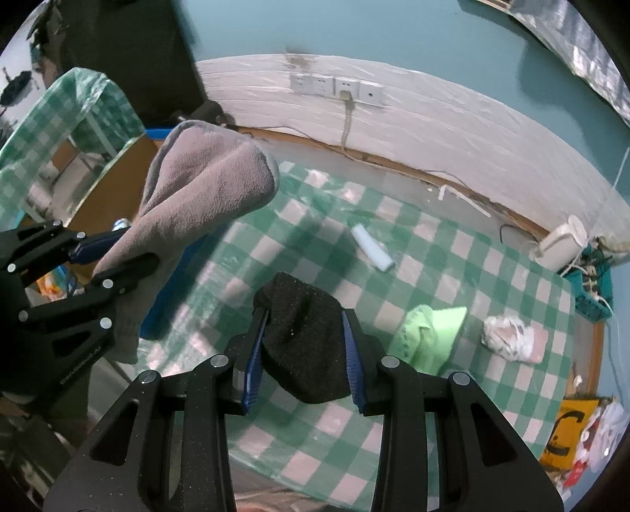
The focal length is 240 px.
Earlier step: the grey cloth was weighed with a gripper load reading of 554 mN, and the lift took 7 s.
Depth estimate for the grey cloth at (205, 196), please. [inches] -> 5.6 inches
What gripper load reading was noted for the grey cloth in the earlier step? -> 554 mN
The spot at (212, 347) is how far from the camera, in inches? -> 10.5 inches
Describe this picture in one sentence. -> Robot grippers hold a black cloth and a grey cloth over a table with a green and white checked cover, with a few small items lying on it.
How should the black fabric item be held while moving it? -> Pinch it gently between both jaws.
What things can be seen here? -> Black gripper jaws, a grey cloth, a black cloth, a light green cloth, a pale rolled item, a white and pink crumpled item, a checked table cover, wall sockets and a white appliance.
